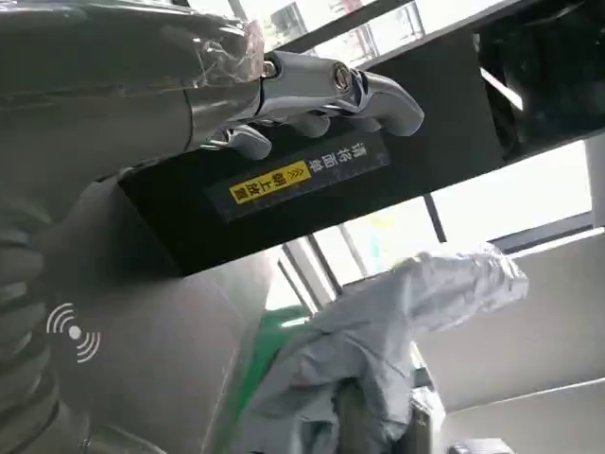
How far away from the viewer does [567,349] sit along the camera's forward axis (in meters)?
2.666

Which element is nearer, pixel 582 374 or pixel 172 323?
pixel 172 323

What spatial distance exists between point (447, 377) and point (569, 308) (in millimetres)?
974

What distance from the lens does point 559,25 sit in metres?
0.335

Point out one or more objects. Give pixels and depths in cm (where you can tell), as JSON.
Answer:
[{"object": "black post", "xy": [308, 170], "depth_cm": 42.6}, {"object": "parcel", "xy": [385, 351]}]

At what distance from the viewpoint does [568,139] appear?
376mm

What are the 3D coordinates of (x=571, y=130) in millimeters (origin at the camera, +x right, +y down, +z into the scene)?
(257, -92, 372)

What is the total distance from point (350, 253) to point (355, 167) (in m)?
2.616

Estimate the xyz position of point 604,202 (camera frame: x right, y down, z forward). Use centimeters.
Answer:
(168.8, -13.5, 216.5)

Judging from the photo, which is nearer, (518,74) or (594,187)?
(518,74)

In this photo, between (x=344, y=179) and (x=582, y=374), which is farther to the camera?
(x=582, y=374)

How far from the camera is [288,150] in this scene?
1.370 ft

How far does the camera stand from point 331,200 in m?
0.440

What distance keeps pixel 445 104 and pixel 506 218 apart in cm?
245.3

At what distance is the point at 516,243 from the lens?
2.513 m

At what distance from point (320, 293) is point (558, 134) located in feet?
9.036

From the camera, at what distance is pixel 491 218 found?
2.551 meters

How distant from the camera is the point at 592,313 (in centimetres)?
251.8
